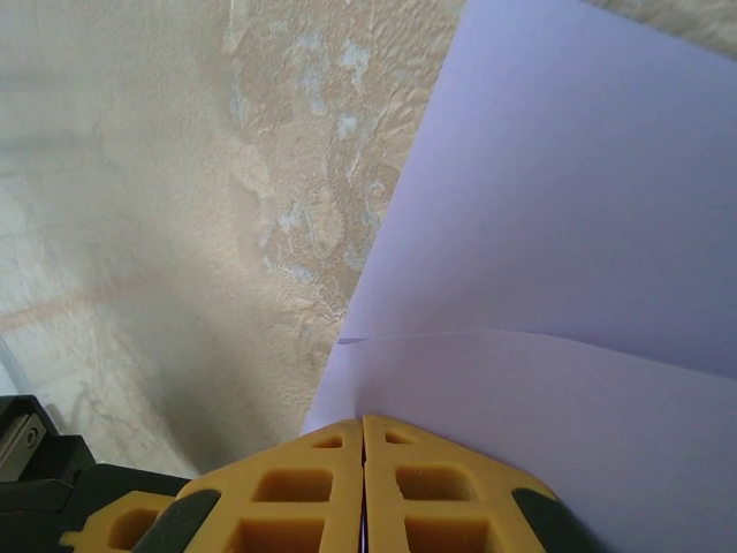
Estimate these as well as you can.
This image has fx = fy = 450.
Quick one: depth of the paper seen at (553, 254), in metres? 0.056m from the camera.
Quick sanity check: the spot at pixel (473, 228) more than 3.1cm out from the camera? yes
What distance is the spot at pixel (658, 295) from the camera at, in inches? Depth: 2.0in.
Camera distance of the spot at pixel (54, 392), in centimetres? Roughly 37.0cm from the viewpoint.
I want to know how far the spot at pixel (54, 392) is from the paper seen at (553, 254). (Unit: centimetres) 43.2cm
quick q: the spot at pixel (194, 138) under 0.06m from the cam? no
